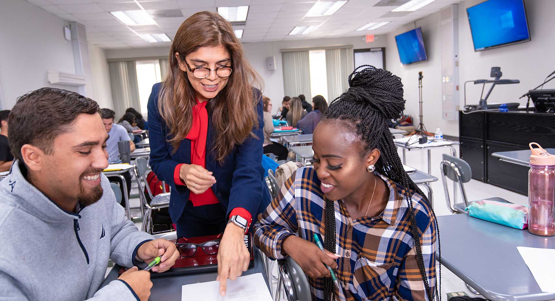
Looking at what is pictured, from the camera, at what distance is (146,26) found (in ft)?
26.7

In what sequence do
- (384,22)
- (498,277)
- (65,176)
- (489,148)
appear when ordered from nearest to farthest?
(65,176) → (498,277) → (489,148) → (384,22)

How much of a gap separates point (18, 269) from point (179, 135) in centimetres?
60

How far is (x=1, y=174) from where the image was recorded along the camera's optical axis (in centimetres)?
307

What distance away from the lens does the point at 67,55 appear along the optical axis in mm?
7246

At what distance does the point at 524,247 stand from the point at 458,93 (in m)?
7.75

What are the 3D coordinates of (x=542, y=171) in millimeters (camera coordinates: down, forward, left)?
(72, 1244, -892)

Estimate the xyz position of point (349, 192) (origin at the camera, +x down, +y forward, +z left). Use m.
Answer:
(0.12, 1.09, -0.21)

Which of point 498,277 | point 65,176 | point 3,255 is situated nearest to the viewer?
point 3,255

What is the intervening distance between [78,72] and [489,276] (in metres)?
8.35

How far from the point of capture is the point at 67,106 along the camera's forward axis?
2.73 ft

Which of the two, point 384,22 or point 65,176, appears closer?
point 65,176

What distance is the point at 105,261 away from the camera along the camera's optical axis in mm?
1036

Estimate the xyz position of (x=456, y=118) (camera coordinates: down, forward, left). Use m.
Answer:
(-0.69, 8.02, -3.89)

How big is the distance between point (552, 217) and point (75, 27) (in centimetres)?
841

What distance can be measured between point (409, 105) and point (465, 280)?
10.3 metres

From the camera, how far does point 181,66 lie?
1198mm

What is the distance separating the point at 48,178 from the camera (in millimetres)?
835

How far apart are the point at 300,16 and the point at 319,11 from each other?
48 cm

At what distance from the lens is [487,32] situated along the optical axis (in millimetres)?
6820

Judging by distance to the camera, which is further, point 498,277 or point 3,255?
point 498,277

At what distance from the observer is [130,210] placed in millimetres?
4461

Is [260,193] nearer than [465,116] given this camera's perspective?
Yes
